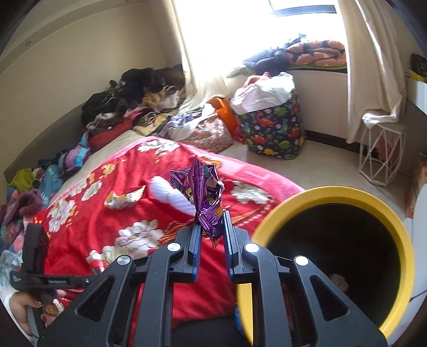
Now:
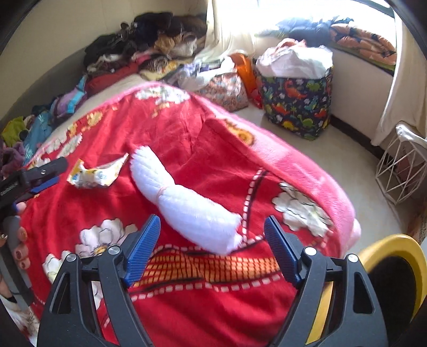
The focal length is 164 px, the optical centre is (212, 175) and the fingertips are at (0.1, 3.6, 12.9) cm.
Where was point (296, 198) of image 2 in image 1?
[244, 187]
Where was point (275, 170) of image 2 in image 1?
[231, 176]
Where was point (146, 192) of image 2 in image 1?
[161, 198]
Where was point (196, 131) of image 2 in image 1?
[185, 166]
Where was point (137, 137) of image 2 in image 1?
[148, 175]
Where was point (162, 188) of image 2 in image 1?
[170, 191]
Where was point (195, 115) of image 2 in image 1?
[183, 157]
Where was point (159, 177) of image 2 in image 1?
[167, 187]
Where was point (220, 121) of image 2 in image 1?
[198, 158]
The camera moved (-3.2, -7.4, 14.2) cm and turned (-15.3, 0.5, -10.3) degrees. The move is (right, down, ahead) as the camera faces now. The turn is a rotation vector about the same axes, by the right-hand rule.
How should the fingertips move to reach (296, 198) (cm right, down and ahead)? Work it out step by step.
Match in image 1: (244, 187)
Lens distortion: too large to triangulate
Depth by eye ≈ 16.3 cm
Right of the camera ≈ 9.3 cm
Down from the camera ≈ 2.5 cm
Offset = (right, down, depth) - fingertips = (9.3, 2.5, 16.3) - (0.1, 3.6, 12.9) = (9.2, -1.1, 3.4) cm
Between the fingers? no
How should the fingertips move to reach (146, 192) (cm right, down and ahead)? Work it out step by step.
Match in image 1: (161, 198)
Lens distortion: small
Corrected for the turn = (161, 198) rotated by (15.3, -0.5, 10.3) degrees = (160, 144)
Parallax in y = 144 - 192 = -48 px
Pixels from centre = 144 - 175 = -31 px
Depth = (focal length × move down - pixels from centre × move ahead) / parallax = (164 × (-7.4) - (-31) × 14.2) / (-48) = (-1213.6 - (-440.2)) / (-48) = -773.4 / (-48) = 16.1 cm
Right of the camera ≈ -6.8 cm
Down from the camera ≈ 1.8 cm
Offset = (right, down, depth) - fingertips = (-6.8, 1.8, 16.1) - (0.1, 3.6, 12.9) = (-6.9, -1.8, 3.2) cm
Between the fingers? no
